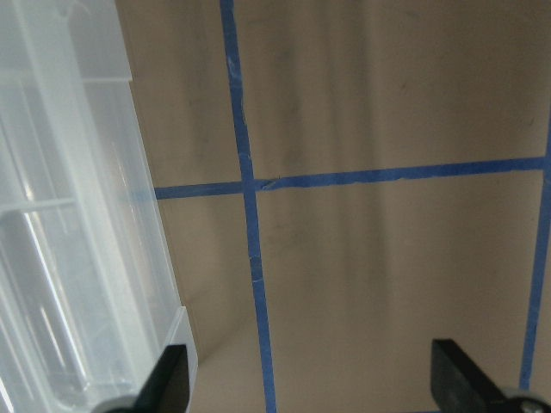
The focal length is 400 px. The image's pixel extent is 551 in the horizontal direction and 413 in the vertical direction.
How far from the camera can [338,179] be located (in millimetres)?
317

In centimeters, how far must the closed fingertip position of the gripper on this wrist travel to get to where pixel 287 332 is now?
20.7

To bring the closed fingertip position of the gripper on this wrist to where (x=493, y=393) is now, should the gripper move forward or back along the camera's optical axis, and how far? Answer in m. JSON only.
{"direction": "back", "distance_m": 0.049}

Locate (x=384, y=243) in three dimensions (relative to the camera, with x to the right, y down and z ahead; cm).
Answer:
(8.6, 3.3, 33.2)

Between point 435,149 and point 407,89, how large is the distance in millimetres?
51

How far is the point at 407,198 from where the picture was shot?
1.051 feet

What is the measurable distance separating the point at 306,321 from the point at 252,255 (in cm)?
7.9

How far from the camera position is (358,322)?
35.4 centimetres

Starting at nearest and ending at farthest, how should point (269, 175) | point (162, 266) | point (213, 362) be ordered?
point (269, 175) < point (162, 266) < point (213, 362)

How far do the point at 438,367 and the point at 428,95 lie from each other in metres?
0.22

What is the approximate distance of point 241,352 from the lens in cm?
36.6

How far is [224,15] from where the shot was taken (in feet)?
0.93

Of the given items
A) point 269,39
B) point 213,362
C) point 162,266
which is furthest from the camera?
point 213,362

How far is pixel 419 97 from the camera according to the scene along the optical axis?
0.30 metres

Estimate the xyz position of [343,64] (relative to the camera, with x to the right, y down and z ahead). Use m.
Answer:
(0.046, -0.103, 0.292)

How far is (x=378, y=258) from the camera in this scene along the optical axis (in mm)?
336

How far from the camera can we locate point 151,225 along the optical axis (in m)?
0.33

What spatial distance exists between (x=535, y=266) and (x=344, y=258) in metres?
0.16

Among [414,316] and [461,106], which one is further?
[414,316]

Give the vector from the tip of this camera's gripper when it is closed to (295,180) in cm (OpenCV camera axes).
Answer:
(0.1, -7.9, 15.9)

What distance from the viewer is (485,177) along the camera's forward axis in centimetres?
31.4

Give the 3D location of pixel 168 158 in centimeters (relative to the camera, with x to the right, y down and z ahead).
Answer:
(-8.9, -3.6, 31.6)

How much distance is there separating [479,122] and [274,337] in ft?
0.82

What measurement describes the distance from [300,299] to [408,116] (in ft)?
0.58

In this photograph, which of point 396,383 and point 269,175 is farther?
point 396,383

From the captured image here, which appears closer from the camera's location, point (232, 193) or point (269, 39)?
point (269, 39)

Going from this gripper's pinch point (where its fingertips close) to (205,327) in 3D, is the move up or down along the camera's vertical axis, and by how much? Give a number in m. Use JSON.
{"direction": "down", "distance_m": 0.052}
